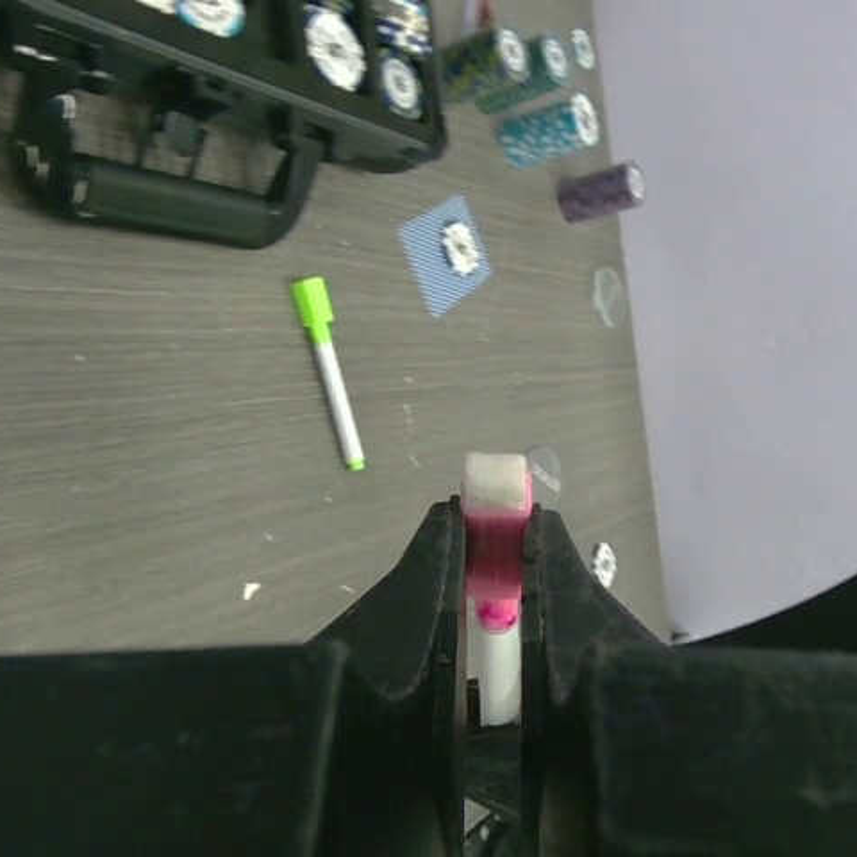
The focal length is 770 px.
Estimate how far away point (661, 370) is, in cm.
81.1
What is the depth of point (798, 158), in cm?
73.2
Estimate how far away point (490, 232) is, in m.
0.584
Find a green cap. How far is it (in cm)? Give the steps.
Position in the image: (311, 295)
Edge pixels: (306, 280), (325, 343)
Apparent size = sqrt((325 - 306)^2 + (343 - 280)^2) = 66 px
Actual size: about 3.4 cm
Depth = focal length * actual size / apparent size = 770 * 3.4 / 66 = 39.7 cm
